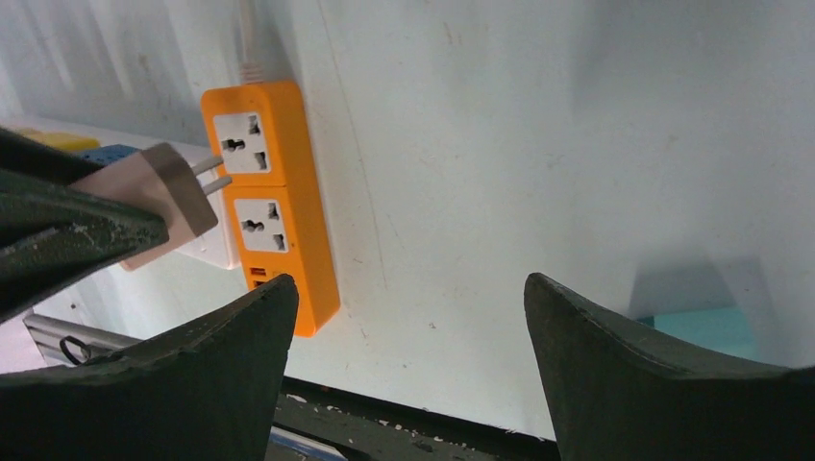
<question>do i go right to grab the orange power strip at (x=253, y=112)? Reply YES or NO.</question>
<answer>NO</answer>
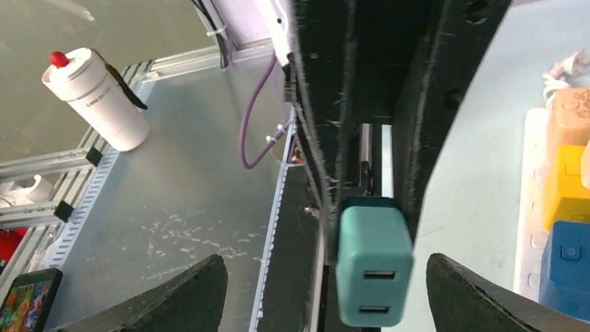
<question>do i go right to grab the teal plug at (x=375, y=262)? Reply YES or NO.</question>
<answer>YES</answer>
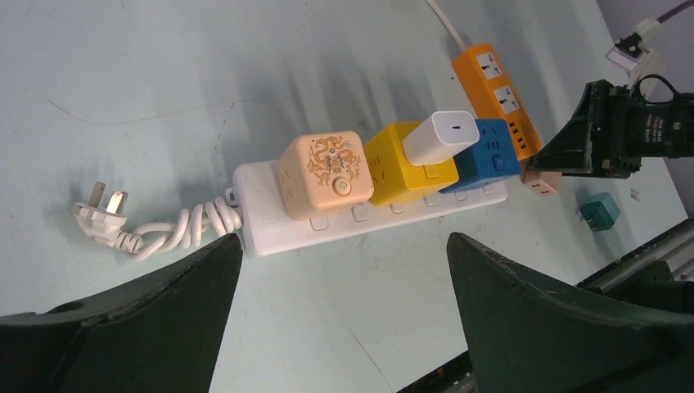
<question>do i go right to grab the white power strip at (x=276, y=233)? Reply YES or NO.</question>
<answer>NO</answer>
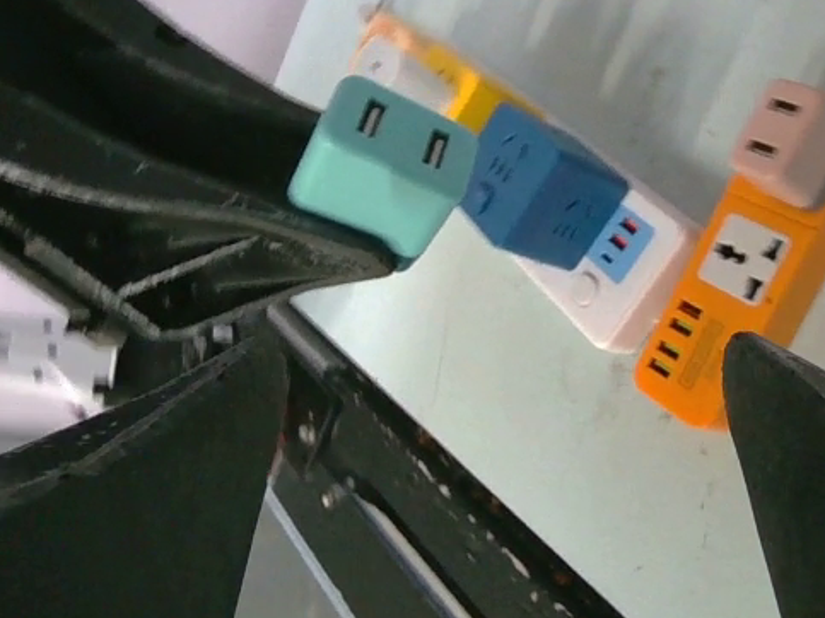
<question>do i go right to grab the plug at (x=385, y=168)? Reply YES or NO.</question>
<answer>NO</answer>
